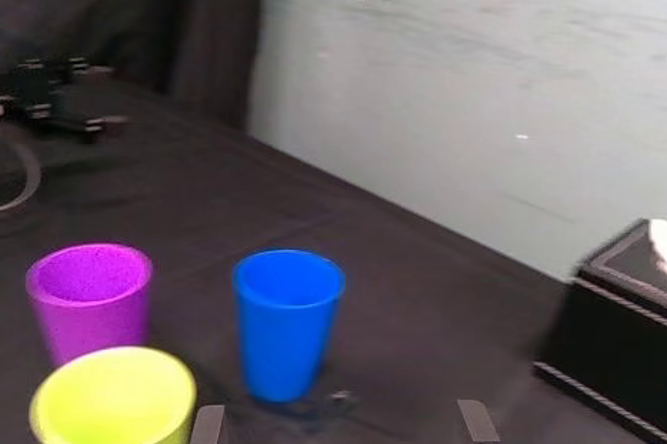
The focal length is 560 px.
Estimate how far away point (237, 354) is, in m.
0.395
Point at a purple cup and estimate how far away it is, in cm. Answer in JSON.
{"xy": [86, 289], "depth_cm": 35.4}
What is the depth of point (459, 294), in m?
0.490
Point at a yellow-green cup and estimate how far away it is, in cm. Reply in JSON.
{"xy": [110, 414], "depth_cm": 26.7}
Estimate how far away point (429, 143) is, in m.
0.894
